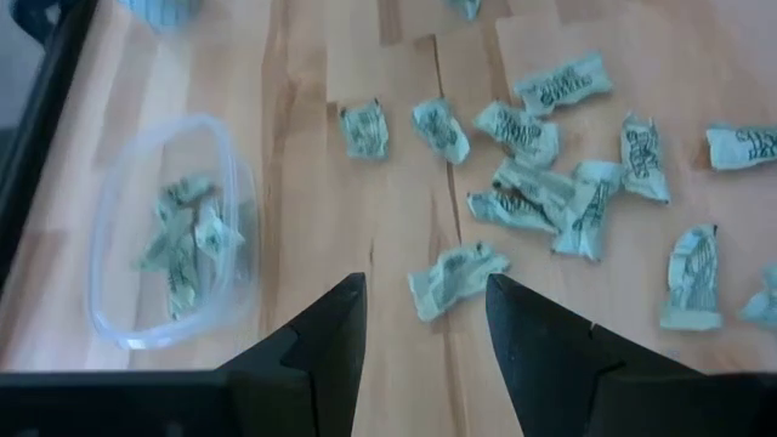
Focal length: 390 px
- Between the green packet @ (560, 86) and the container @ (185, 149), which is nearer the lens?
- the green packet
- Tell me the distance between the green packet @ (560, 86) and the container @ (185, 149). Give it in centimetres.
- approximately 28.3 centimetres
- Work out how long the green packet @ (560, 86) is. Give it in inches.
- approximately 2.1 inches
